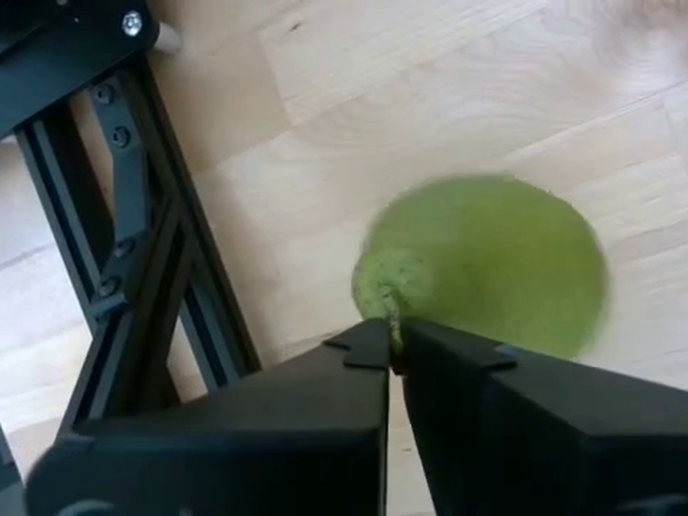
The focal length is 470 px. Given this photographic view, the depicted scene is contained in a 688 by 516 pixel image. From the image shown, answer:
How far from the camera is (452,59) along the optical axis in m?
0.14

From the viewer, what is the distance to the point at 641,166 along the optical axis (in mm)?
133

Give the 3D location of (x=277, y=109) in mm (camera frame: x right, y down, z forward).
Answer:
(-23, -52, 163)

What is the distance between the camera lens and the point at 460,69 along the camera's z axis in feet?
0.47

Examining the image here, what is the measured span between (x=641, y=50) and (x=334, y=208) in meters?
0.10

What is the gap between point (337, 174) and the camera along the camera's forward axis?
0.524 feet

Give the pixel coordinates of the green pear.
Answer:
[493, 265]

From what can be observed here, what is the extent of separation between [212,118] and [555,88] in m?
0.12

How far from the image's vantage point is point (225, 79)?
0.17m

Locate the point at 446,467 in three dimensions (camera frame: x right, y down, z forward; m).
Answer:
(0.015, 0.030, 0.066)

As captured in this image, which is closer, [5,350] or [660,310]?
[660,310]

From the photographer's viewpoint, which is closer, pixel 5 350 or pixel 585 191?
pixel 585 191

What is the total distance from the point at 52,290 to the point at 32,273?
0.01 metres

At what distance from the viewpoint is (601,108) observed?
0.13 metres

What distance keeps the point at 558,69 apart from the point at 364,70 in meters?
0.06

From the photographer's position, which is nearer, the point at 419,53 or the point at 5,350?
the point at 419,53

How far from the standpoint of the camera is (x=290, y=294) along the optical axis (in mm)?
171

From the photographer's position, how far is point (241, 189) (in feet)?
0.56
